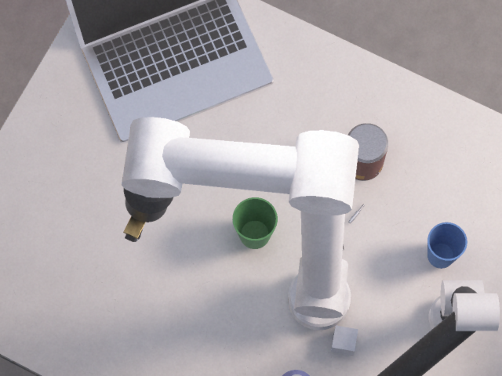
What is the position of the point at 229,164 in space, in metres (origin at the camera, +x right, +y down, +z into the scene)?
(-0.029, -0.032, 2.059)

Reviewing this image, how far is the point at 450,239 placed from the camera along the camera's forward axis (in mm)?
2713

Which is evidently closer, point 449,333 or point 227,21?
point 449,333

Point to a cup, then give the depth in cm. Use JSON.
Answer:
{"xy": [255, 222], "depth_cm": 275.4}

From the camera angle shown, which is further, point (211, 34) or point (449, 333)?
point (211, 34)

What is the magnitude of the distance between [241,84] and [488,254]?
21.42 inches

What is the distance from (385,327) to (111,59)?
0.703 metres

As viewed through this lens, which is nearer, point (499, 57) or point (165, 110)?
point (165, 110)

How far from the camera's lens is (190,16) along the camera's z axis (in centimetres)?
286.4

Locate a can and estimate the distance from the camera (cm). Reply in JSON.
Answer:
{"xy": [369, 150], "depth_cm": 268.3}

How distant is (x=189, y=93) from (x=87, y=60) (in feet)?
0.655

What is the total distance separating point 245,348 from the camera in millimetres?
2689

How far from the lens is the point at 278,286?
8.932 feet

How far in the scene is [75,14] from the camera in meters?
2.743

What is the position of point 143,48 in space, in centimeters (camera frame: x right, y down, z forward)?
(-19.9, -25.7, 284.4)

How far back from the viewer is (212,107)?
110.95 inches

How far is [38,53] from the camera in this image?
12.699ft

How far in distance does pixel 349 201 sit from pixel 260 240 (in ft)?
2.190

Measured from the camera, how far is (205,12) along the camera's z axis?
9.407ft
